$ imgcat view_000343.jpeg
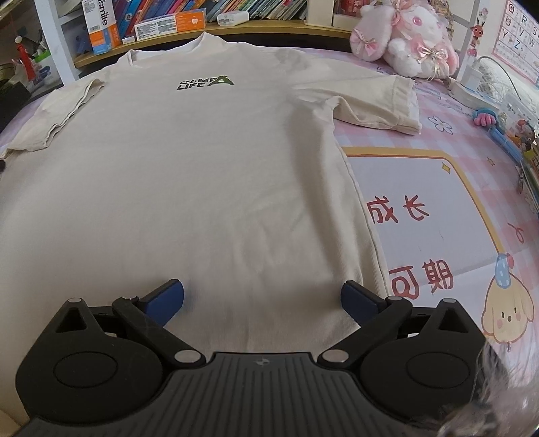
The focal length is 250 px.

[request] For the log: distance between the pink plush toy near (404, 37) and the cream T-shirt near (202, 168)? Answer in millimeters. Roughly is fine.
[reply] Approximately 428 millimeters
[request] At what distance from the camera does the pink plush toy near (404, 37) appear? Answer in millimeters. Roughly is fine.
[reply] Approximately 300 millimeters
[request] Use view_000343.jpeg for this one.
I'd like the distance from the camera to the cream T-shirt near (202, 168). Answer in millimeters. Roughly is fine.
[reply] Approximately 212 millimeters
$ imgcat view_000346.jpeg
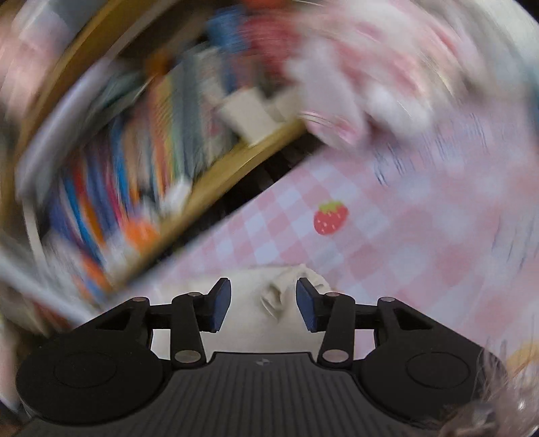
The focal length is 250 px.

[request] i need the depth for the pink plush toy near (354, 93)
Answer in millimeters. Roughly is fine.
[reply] Approximately 213 millimeters
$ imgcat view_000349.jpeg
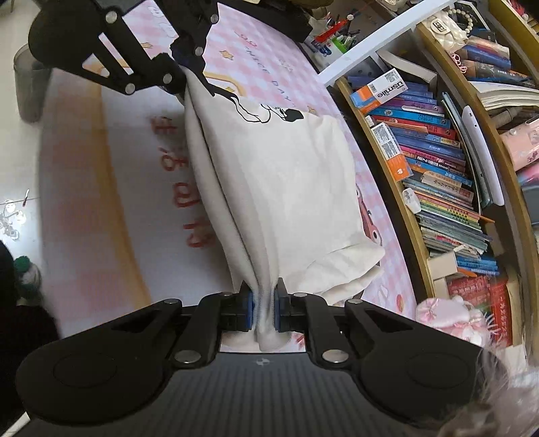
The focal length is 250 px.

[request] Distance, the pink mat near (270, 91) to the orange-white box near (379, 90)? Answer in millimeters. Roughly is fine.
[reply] Approximately 318 millimeters
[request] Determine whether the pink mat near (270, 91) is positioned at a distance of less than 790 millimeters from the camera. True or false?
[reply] True
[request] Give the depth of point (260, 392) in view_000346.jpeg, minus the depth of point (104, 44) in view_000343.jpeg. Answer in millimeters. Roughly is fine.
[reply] -300 millimeters
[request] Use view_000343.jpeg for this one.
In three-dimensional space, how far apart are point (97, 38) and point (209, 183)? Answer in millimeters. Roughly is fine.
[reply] Approximately 481 millimeters
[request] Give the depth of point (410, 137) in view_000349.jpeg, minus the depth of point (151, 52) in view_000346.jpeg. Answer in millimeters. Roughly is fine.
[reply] 238 millimeters
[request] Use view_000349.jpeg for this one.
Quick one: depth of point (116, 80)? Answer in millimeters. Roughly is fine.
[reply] Approximately 113 millimeters
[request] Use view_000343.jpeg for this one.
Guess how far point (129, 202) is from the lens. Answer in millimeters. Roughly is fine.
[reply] Approximately 194 millimeters
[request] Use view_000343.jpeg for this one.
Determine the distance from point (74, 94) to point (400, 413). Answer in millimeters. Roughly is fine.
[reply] Approximately 581 millimeters
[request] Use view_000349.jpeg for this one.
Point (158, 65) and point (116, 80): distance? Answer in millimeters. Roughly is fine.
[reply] Approximately 29 millimeters
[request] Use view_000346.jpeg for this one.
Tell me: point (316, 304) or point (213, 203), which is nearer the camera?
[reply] Point (316, 304)
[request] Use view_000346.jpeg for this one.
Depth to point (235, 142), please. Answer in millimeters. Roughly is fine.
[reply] Approximately 387 millimeters
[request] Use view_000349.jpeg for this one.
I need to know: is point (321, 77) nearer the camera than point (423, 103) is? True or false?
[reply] False
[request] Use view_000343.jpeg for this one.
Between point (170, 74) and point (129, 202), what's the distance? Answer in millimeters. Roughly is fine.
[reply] Approximately 255 millimeters
